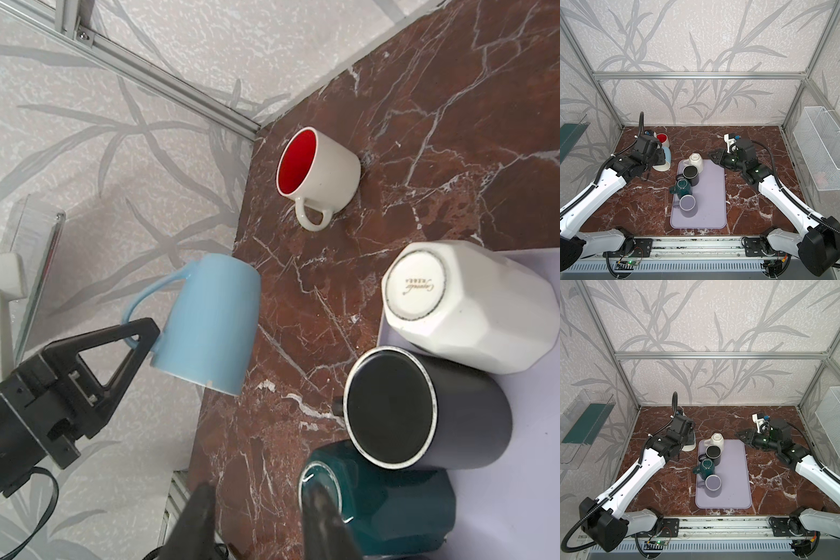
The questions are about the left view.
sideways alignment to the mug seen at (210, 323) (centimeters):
3.3 left
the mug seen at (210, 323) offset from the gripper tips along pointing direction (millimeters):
191
